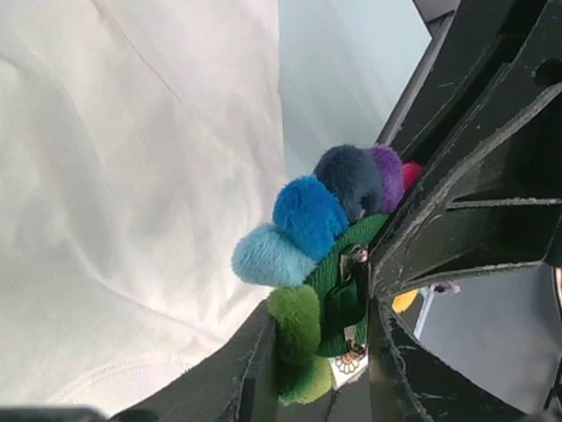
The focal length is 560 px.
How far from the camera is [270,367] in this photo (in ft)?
0.37

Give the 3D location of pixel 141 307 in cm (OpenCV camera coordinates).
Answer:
(-7.0, 4.9, 28.6)

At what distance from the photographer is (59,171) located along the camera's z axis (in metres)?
0.28

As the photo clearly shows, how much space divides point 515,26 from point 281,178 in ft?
0.76

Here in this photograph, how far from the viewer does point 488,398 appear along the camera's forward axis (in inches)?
3.15

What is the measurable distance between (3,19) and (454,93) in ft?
0.70

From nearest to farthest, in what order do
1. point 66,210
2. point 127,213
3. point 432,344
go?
point 66,210, point 127,213, point 432,344

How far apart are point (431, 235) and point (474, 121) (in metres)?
0.03

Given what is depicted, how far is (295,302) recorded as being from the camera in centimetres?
12.7

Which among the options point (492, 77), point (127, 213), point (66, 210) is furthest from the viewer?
point (127, 213)

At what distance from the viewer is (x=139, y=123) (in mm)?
315

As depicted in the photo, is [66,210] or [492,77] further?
[66,210]

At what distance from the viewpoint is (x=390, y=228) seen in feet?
0.47

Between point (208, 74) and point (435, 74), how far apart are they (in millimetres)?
216

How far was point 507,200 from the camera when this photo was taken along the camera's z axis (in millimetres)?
166

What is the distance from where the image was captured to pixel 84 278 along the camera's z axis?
0.27m

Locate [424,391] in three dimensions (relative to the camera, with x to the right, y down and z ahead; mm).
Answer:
(22, 28, 83)

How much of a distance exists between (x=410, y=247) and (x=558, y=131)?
0.212ft

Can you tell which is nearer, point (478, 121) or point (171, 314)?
point (478, 121)

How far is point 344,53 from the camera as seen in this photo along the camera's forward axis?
491 mm

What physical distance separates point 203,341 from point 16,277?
0.10 metres

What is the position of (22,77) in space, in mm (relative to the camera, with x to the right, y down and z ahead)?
(-118, -61, 270)

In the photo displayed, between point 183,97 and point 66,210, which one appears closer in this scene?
point 66,210
